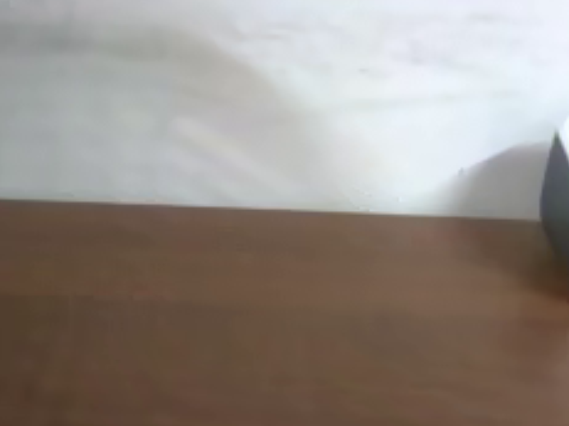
Operator: Camera distance of the spot at pixel <449, 257>? Use a full sentence.
Robot: The spot at pixel <449, 257> appears at a camera distance of 575 mm.
Operator: Tell which is farther away: the spot at pixel <210, 35> or the spot at pixel <222, 336>. Use a full sentence.
Robot: Between the spot at pixel <222, 336> and the spot at pixel <210, 35>, the one that lies farther from the camera is the spot at pixel <210, 35>.
Operator: What's the distance from my viewpoint to the spot at pixel <104, 343>? Use a full sentence.
Robot: The distance from the camera to the spot at pixel <104, 343> is 444 mm.
Operator: How far into the scene is the spot at pixel <94, 92>, counting from the camera? Use a full sentence.
Robot: The spot at pixel <94, 92> has a depth from the camera of 615 mm.
Operator: How far does the spot at pixel <520, 146> lie from the point of view of this shot? Use a full sentence.
Robot: Along the camera's viewing axis, the spot at pixel <520, 146> is 633 mm out.
Operator: How far from the camera would you say the spot at pixel <220, 99> is? Use a full sentence.
Robot: The camera is separated from the spot at pixel <220, 99> by 619 mm.
Operator: If I drew a straight line from the spot at pixel <210, 35> to the spot at pixel <449, 257>, how long would it be? Reply in plain English.
Robot: Straight-line distance, the spot at pixel <210, 35> to the spot at pixel <449, 257>: 234 mm.
